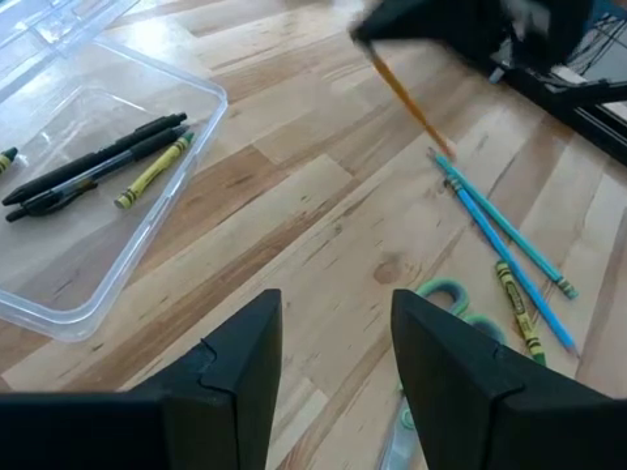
> Find which of the surface at x=310, y=234 and the surface at x=297, y=445 lies farther from the camera.
A) the surface at x=297, y=445 B) the surface at x=310, y=234
B)
> Find which of the surface at x=485, y=98 and the surface at x=242, y=409 lies farther from the camera.
A) the surface at x=242, y=409 B) the surface at x=485, y=98
B)
> Find which of the surface at x=32, y=48 and the surface at x=575, y=273 lies farther from the camera.
A) the surface at x=32, y=48 B) the surface at x=575, y=273
B)
> Guess how far the surface at x=421, y=233 is from the lens.
A) 593 mm B) 357 mm
B)
